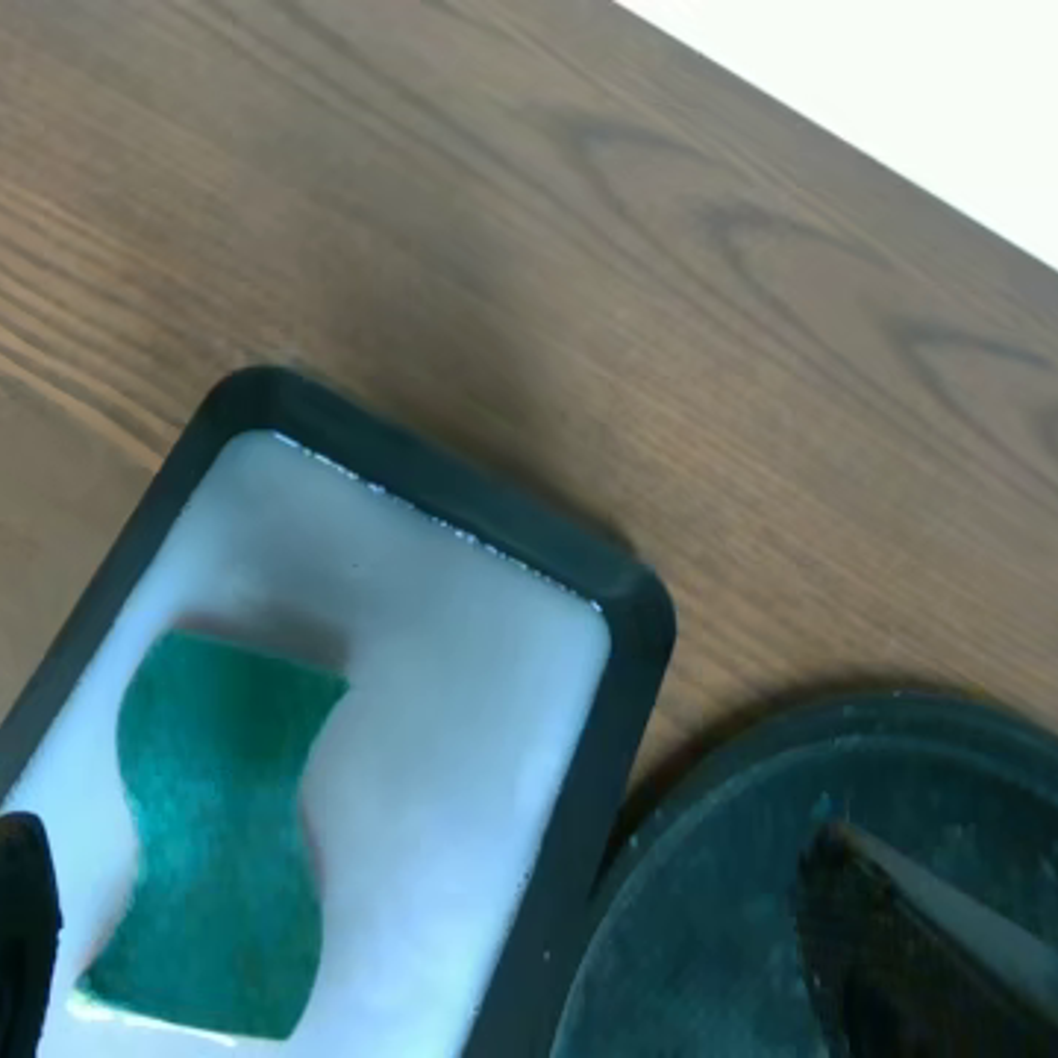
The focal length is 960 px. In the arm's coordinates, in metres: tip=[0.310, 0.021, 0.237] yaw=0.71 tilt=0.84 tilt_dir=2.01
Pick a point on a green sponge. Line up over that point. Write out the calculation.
Green sponge: pixel (216, 944)
Spot straight below the gripper: (218, 871)
Gap right in the picture: about 0.001 m
Gap up in the picture: about -0.021 m
Picture right, in the arm's axes = (cos(yaw), sin(yaw)) = (cos(0.71), sin(0.71)) = (0.758, 0.652)
Picture up, in the arm's axes = (-sin(yaw), cos(yaw)) = (-0.652, 0.758)
Move = gap right * picture right + gap up * picture up = 0.001 * (0.758, 0.652) + (-0.021) * (-0.652, 0.758) = (0.014, -0.015) m
New position = tip + move = (0.310, 0.021) + (0.014, -0.015) = (0.324, 0.006) m
Length of the move = sqrt(0.014^2 + (-0.015)^2) = 0.021 m
Lined up before moving (within 0.02 m)? 0.021 >= 0.02, so no
